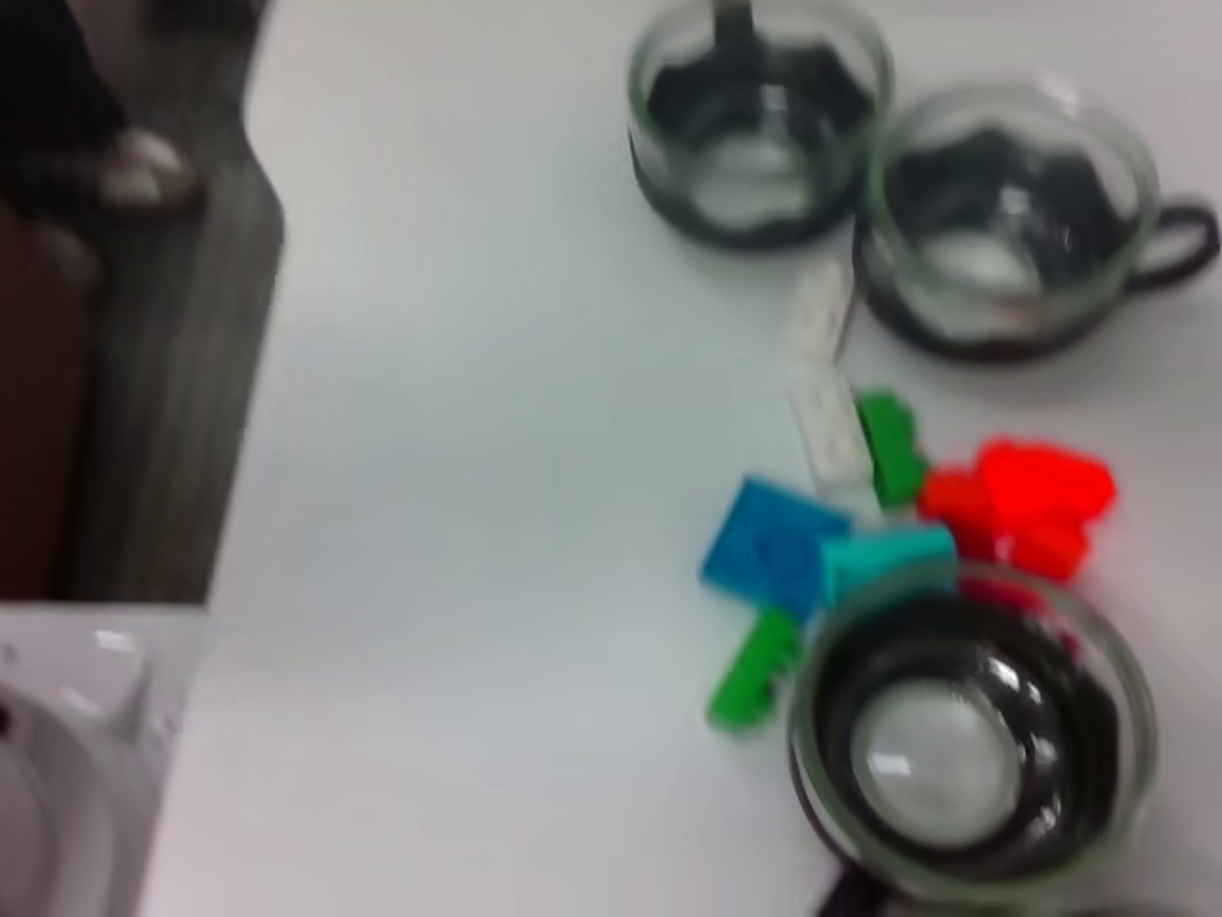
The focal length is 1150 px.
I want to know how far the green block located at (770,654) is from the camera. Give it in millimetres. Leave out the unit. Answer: 296
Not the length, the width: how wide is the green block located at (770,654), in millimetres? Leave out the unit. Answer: 12
